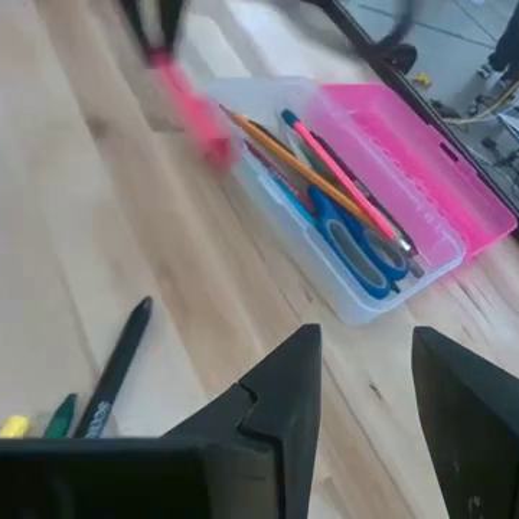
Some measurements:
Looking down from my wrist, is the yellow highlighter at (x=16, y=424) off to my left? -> yes
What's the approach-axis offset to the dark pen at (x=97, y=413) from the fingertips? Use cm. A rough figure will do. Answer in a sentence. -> The dark pen at (x=97, y=413) lies ahead of the gripper tips, along the gripper axis, by 7 cm.
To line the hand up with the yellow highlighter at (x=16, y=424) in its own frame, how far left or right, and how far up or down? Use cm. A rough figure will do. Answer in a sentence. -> The alignment correction needed for the yellow highlighter at (x=16, y=424) in the gripper's own frame is 13 cm left and 7 cm down.
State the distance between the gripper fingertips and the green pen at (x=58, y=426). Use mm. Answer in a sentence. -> The gap between the jaw tips and the green pen at (x=58, y=426) is about 158 mm.
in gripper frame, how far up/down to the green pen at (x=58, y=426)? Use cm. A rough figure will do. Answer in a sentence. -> For the arm to point straight at the green pen at (x=58, y=426), its up/down shift in the gripper's own frame is 8 cm down.
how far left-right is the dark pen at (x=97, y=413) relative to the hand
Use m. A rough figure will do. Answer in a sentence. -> The arm's lateral step to align the jaws with the dark pen at (x=97, y=413) is 0.11 m left.
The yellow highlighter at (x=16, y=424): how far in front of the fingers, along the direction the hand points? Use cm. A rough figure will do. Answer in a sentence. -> The gripper's remaining advance to be level with the yellow highlighter at (x=16, y=424) is 5 cm.
